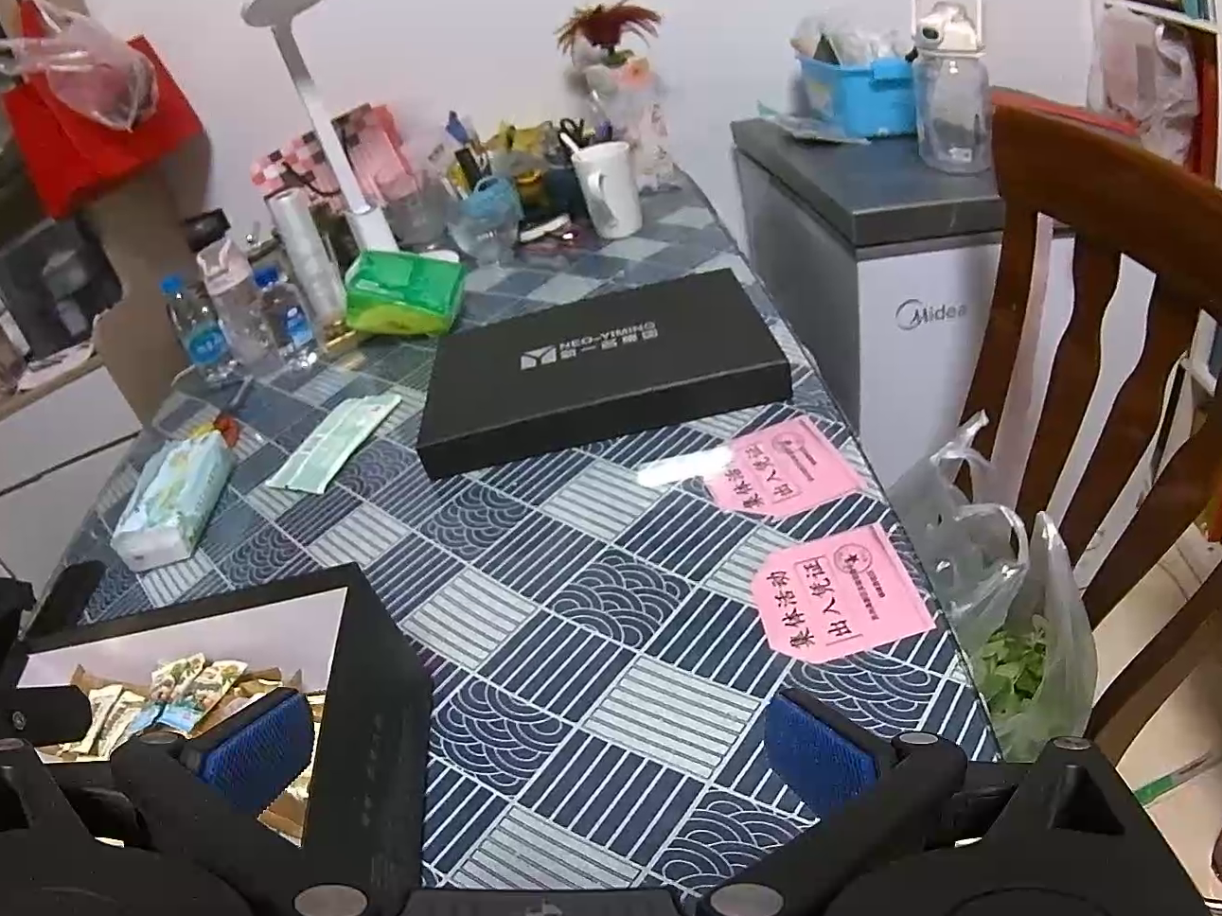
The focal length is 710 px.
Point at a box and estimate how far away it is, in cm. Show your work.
Location: (670, 351)
Edge pixels: (425, 408), (768, 330)
Apparent size = √((768 - 425)² + (408 - 330)²) = 352 px
Physical size ≈ 31.3 cm
Distance from the camera = focal length · physical size / apparent size = 710 · 31.3 / 352 = 63.1 cm
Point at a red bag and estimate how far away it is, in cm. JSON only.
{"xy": [77, 159], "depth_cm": 76.7}
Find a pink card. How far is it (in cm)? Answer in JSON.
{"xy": [839, 594], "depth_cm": 41.3}
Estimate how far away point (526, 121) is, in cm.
109.1
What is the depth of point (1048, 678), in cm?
43.1
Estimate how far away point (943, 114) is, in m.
0.656
